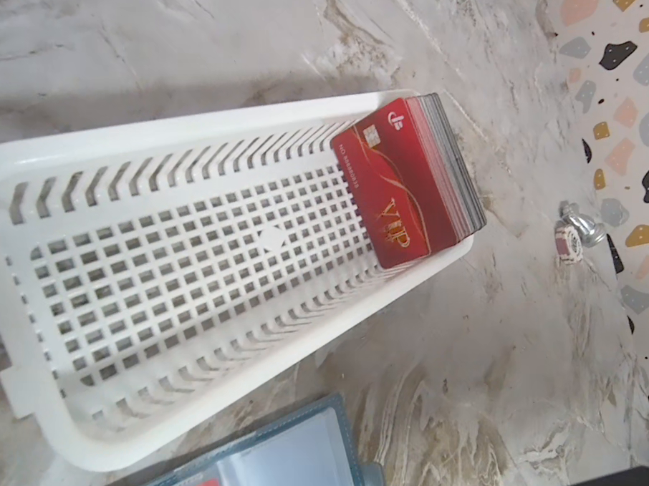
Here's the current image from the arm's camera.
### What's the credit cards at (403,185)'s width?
7.2 centimetres

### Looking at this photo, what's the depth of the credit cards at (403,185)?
29.0 centimetres

